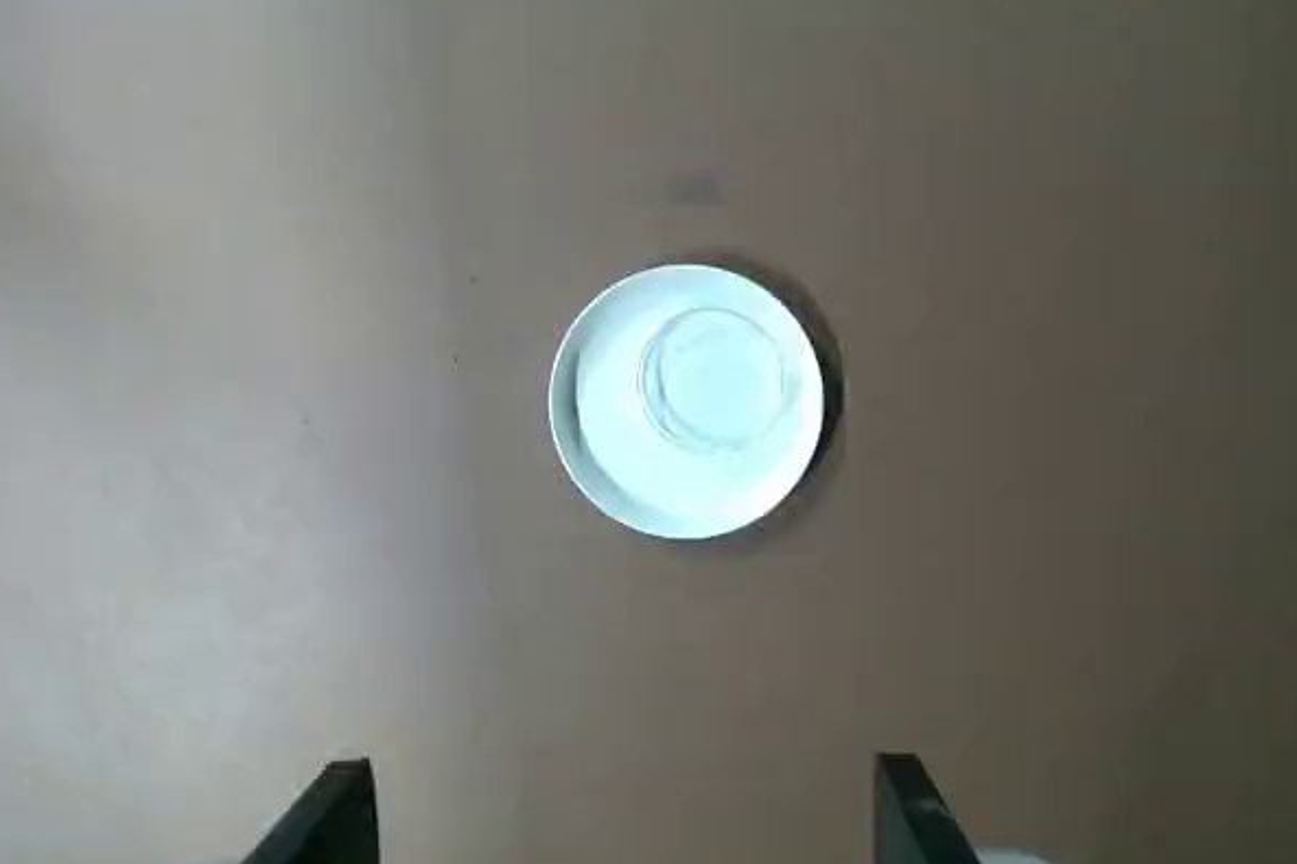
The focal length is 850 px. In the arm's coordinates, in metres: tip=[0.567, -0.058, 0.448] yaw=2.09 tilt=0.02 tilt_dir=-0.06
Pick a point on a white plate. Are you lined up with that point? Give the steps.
White plate: at (687, 377)
Spot straight below the gripper: (676, 461)
Gap right in the image ≈ 0.008 m
Gap up in the image ≈ 0.058 m
Image right, in the arm's axes = (cos(yaw), sin(yaw)) = (cos(2.09), sin(2.09)) = (-0.496, 0.868)
Image up, in the arm's axes = (-sin(yaw), cos(yaw)) = (-0.868, -0.496)
Move = gap right × image right + gap up × image up = 0.008 × (-0.496, 0.868) + 0.058 × (-0.868, -0.496) = (-0.054, -0.022) m
New position = tip + move = (0.567, -0.058) + (-0.054, -0.022) = (0.513, -0.080) m
Distance to move = √((-0.054)² + (-0.022)²) = 0.058 m
Lined up (within 0.02 m)? 0.058 ≥ 0.02, so no
